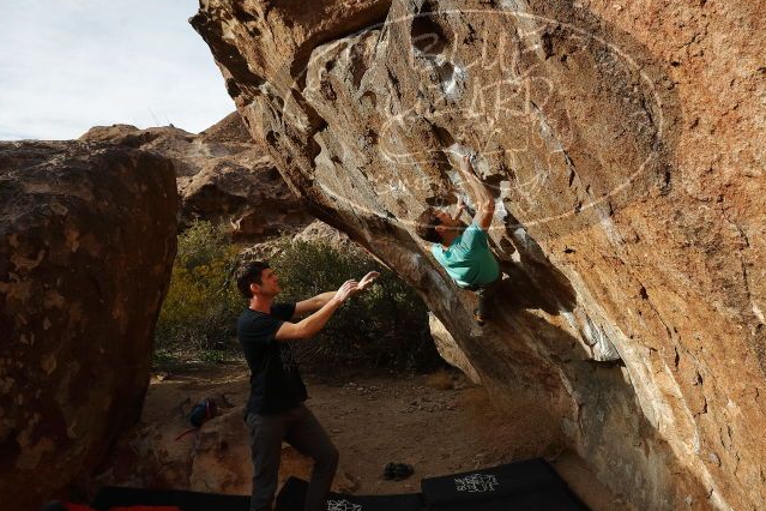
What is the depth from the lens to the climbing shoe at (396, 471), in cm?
476.6
